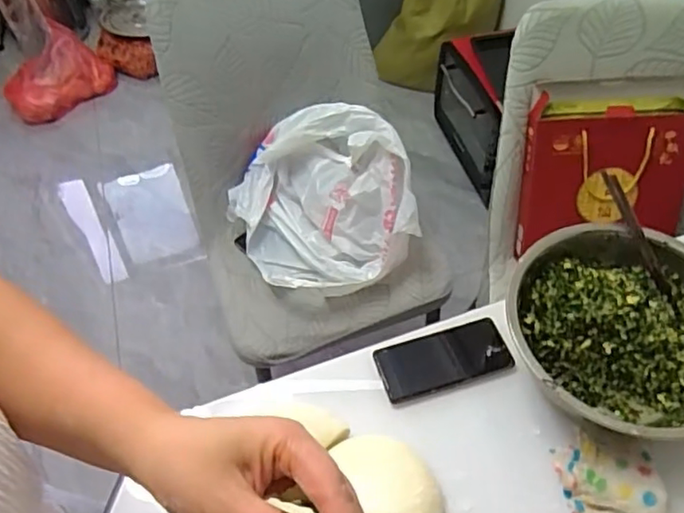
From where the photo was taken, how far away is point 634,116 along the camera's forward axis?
104.6 centimetres

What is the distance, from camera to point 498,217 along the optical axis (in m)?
1.168

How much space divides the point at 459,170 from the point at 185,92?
1156 mm

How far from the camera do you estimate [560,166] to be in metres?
1.080

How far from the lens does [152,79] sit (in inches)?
98.82

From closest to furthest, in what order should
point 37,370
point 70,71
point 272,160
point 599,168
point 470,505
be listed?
1. point 37,370
2. point 470,505
3. point 599,168
4. point 272,160
5. point 70,71

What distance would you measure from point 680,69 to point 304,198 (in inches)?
27.75

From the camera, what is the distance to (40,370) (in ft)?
1.154

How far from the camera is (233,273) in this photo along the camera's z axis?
1.173 meters

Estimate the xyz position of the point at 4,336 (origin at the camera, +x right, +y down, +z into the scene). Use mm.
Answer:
(-201, 48, 365)

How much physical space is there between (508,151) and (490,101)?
0.712 metres

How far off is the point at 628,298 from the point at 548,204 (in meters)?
0.445

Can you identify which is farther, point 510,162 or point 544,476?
point 510,162

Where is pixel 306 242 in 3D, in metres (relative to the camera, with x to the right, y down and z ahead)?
(-0.070, -0.027, 1.198)

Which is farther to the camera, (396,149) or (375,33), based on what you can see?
(375,33)

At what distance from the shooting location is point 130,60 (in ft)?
8.325

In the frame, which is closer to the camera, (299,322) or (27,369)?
(27,369)

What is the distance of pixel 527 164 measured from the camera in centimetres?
109.6

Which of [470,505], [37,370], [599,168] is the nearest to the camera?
[37,370]

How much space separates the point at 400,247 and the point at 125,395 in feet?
2.752

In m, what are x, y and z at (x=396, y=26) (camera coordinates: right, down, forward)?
(0.205, -0.854, 2.260)

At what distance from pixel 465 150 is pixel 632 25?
38.56 inches

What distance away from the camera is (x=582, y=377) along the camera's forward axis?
2.343 feet
